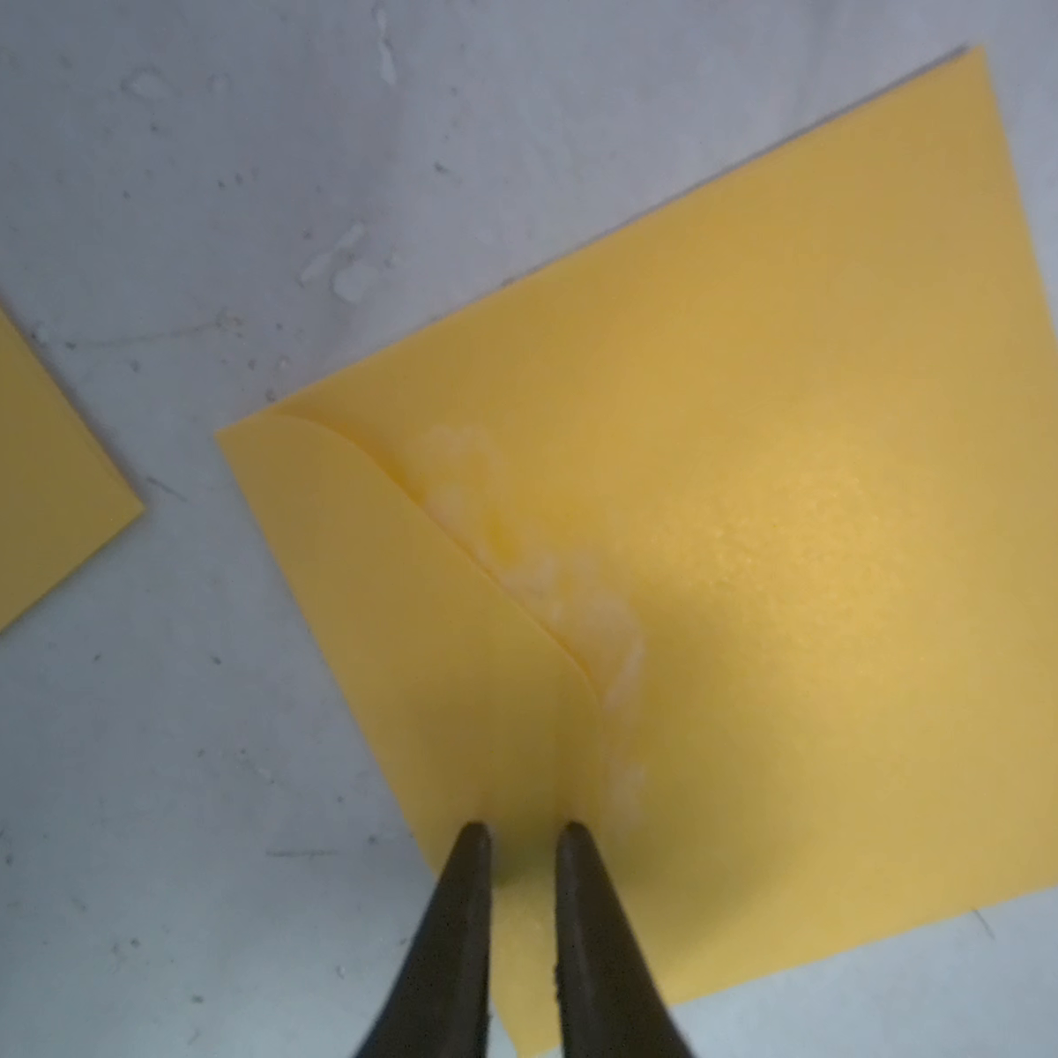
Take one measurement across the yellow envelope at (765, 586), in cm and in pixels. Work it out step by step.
Actual size ≈ 11.1 cm
Opposite edges: (597, 242), (930, 922)
Apparent size = √((930 - 597)² + (922 - 242)²) = 757 px
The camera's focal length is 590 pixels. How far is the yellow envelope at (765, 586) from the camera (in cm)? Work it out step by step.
Depth = focal length × actual size / apparent size = 590 × 11.1 / 757 = 8.7 cm
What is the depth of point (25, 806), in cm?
10.3
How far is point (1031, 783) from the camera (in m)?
0.090
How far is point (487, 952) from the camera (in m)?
0.077
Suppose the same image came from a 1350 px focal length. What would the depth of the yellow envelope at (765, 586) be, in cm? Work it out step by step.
Depth = focal length × actual size / apparent size = 1350 × 11.1 / 757 = 19.8 cm
